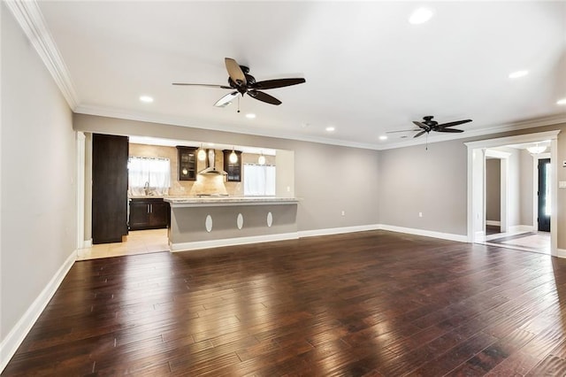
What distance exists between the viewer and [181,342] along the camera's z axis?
6.75ft

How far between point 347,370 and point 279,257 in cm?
296

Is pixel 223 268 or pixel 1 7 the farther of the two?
pixel 223 268

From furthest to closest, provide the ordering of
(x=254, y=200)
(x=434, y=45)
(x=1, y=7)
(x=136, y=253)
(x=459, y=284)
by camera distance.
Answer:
(x=254, y=200) → (x=136, y=253) → (x=459, y=284) → (x=434, y=45) → (x=1, y=7)

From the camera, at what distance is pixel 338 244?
5.79 meters

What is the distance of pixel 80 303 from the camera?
2775 millimetres

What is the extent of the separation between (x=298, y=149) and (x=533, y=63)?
4471 millimetres

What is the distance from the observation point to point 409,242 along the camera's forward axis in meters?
6.12

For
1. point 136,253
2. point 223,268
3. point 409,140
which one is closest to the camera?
point 223,268

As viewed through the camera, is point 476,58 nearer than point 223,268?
Yes

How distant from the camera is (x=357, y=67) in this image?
3.01 metres

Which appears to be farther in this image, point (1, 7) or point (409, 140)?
point (409, 140)

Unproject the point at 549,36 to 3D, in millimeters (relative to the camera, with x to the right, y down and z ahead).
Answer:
(2426, -1380, 2404)

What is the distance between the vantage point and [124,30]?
2354mm

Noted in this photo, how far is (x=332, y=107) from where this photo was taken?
4496mm

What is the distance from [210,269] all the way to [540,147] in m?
8.33

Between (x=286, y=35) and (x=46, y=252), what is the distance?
3.36 meters

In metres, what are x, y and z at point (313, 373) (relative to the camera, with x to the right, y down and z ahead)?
(0.20, 1.18, 1.70)

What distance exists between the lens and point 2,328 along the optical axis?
181 cm

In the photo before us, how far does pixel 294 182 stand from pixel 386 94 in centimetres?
324

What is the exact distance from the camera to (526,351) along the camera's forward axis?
1.96 meters

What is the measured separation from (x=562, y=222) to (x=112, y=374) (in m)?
7.02

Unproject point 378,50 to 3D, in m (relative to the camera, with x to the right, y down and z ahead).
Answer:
(0.95, -1.38, 2.64)
